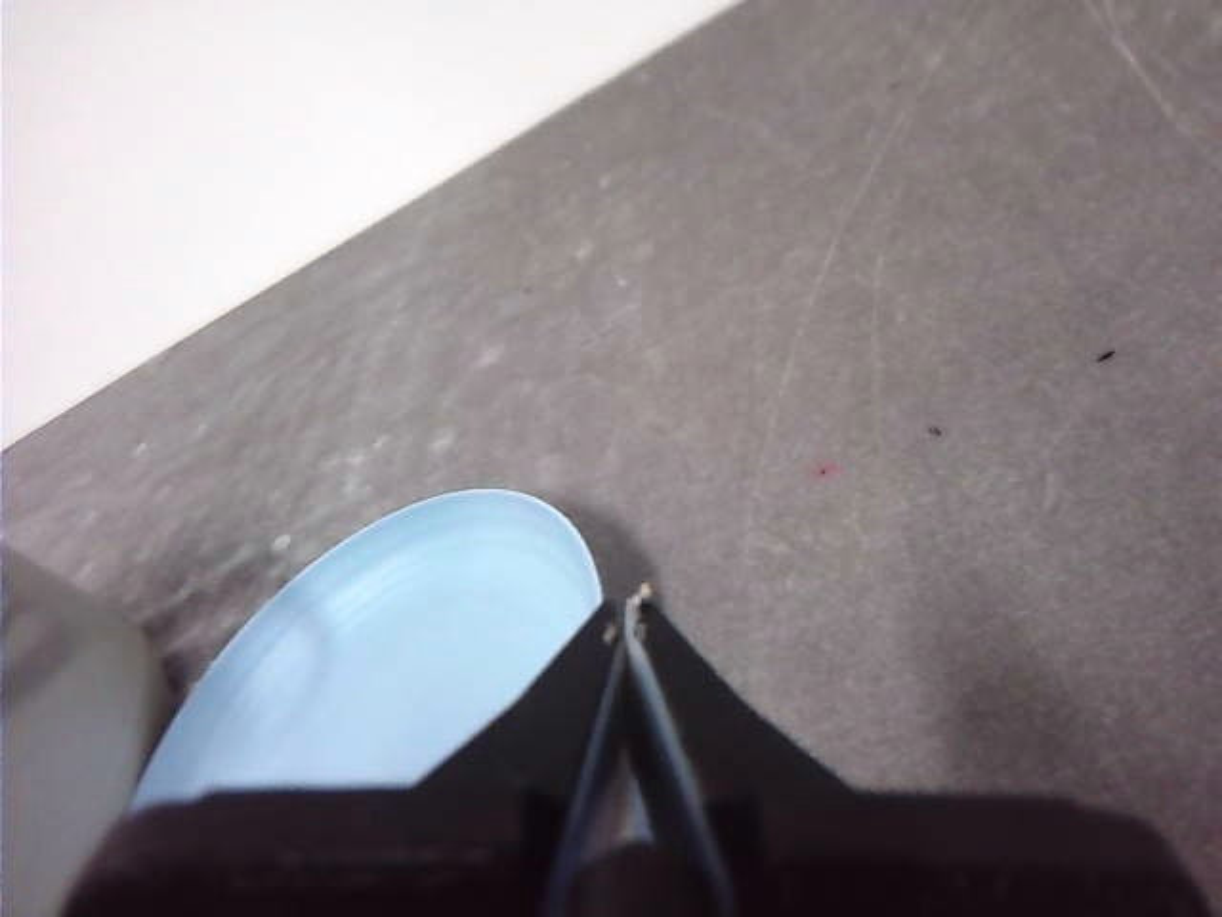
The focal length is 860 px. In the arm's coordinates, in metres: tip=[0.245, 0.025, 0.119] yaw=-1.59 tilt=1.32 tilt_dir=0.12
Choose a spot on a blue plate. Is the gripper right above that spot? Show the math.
Blue plate: pixel (422, 625)
Spot straight below the gripper: below the image
Offset right in the image ~ -0.145 m
Offset up in the image ~ 0.137 m
Image right, in the arm's axes = (cos(yaw), sin(yaw)) = (cos(-1.59), sin(-1.59)) = (-0.019, -1.000)
Image up, in the arm's axes = (-sin(yaw), cos(yaw)) = (1.000, -0.019)
Move = offset right * image right + offset up * image up = -0.145 * (-0.019, -1.000) + 0.137 * (1.000, -0.019) = (0.140, 0.142) m
New position = tip + move = (0.245, 0.025) + (0.140, 0.142) = (0.385, 0.167) m
Distance to move = sqrt(0.140**2 + 0.142**2) = 0.199 m
Lined up (within 0.02 m)? 0.199 >= 0.02, so no
